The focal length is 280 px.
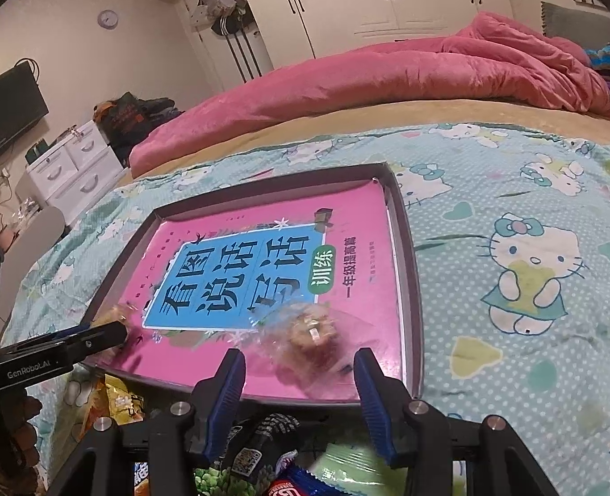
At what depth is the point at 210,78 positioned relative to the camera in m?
2.83

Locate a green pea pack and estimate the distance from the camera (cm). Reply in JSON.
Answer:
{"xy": [229, 485], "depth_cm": 7.8}

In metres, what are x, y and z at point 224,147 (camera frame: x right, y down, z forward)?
(-0.167, -0.216, 0.534)

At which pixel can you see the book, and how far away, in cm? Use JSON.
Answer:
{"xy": [363, 284], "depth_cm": 19.2}

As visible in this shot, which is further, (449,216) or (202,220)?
(202,220)

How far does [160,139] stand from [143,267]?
1.732ft

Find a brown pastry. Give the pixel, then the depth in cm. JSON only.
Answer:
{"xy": [311, 336], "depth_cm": 14.1}

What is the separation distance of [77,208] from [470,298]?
1.62 metres

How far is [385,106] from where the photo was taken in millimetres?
495

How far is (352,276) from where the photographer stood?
200 millimetres

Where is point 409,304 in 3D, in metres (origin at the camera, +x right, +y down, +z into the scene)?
(0.065, 0.033, 0.158)

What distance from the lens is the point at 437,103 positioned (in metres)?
0.47

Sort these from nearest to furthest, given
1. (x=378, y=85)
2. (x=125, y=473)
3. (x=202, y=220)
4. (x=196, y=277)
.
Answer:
(x=125, y=473) → (x=196, y=277) → (x=202, y=220) → (x=378, y=85)

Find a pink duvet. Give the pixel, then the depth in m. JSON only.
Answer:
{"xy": [394, 79], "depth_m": 0.499}

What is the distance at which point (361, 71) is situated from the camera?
519 mm

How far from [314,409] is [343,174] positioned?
227 millimetres

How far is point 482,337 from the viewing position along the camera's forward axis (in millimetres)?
141

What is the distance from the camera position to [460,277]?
0.578ft

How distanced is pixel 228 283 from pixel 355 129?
1.103 ft

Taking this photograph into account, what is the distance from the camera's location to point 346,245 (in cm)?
22.6

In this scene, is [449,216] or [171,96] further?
[171,96]
